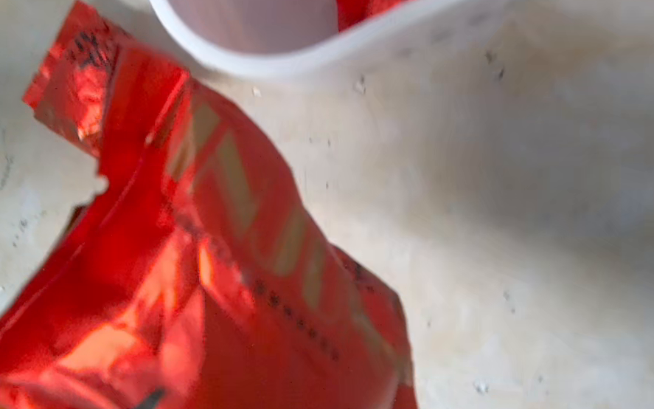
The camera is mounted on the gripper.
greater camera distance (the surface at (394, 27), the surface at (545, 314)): the surface at (545, 314)
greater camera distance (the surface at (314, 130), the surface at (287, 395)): the surface at (314, 130)
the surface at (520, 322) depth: 0.202 m
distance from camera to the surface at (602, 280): 0.201 m
